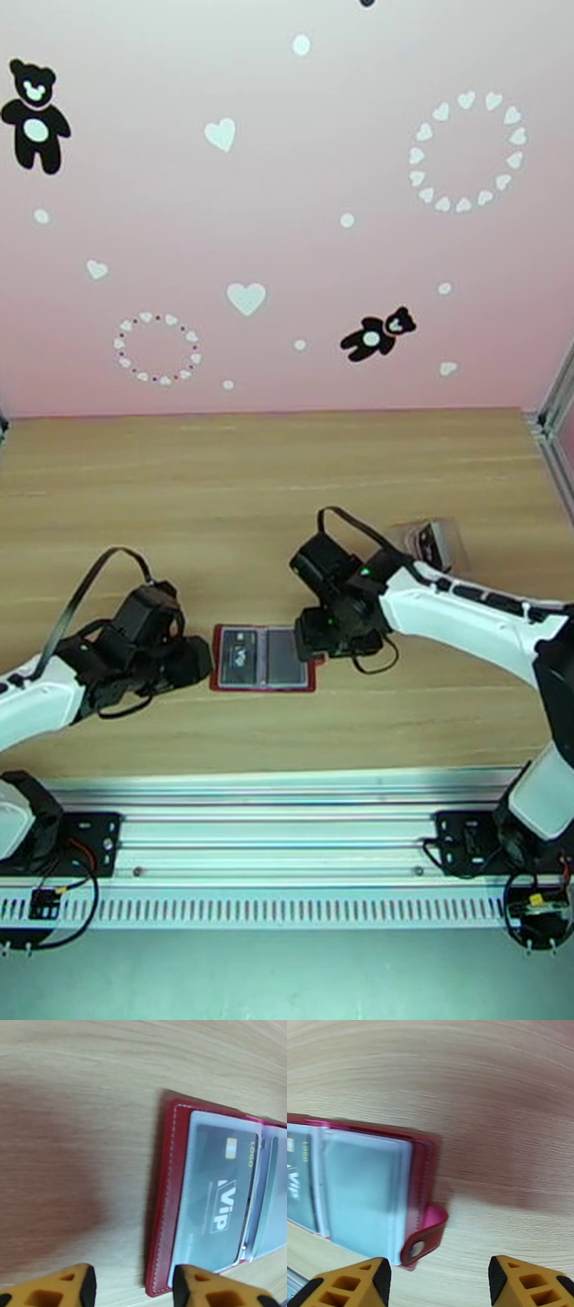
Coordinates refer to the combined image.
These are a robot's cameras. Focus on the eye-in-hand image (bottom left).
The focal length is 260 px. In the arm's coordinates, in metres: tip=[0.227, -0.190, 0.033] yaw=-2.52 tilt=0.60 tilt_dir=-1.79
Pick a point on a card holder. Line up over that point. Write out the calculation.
Card holder: at (169, 1202)
Where the gripper would land: (109, 1247)
Gap right in the image: about 0.029 m
Gap up in the image: about 0.021 m
Image right, in the arm's axes = (cos(yaw), sin(yaw)) = (cos(-2.52), sin(-2.52)) = (-0.813, -0.582)
Image up, in the arm's axes = (-sin(yaw), cos(yaw)) = (0.582, -0.813)
Move = gap right * image right + gap up * image up = 0.029 * (-0.813, -0.582) + 0.021 * (0.582, -0.813) = (-0.011, -0.034) m
New position = tip + move = (0.227, -0.190) + (-0.011, -0.034) = (0.216, -0.224) m
Distance to move = sqrt((-0.011)^2 + (-0.034)^2) = 0.036 m
Lined up already (within 0.02 m)? 0.036 >= 0.02, so no
